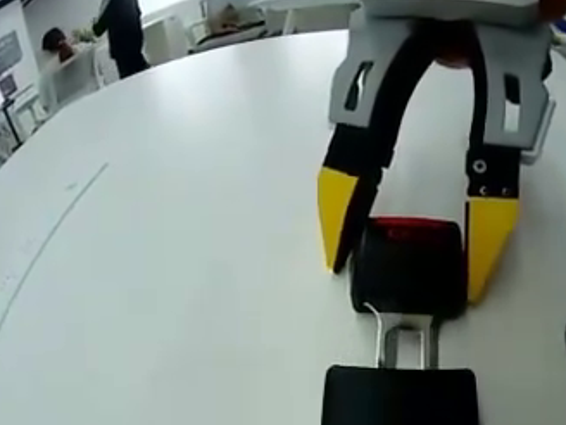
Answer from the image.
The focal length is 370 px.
* **camera proximity the spot at (492, 73) vs the spot at (121, 363):** The spot at (492, 73)
* **camera proximity the spot at (406, 177) vs the spot at (100, 227):** The spot at (406, 177)
* **camera proximity the spot at (194, 377) vs the spot at (259, 163):** The spot at (194, 377)
* **depth at the spot at (185, 87):** 0.54 metres
* **real distance the spot at (121, 363) to the spot at (100, 227):** 0.15 metres
